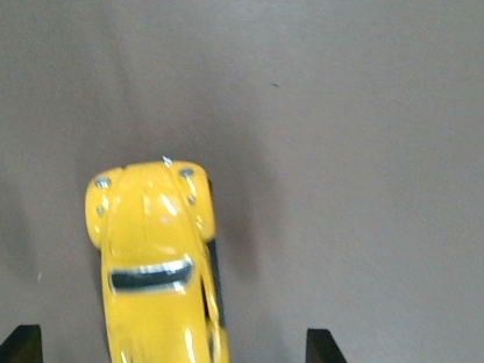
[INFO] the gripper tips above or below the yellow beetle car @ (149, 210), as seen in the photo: below
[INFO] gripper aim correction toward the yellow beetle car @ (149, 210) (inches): left by 0.4 and up by 1.9
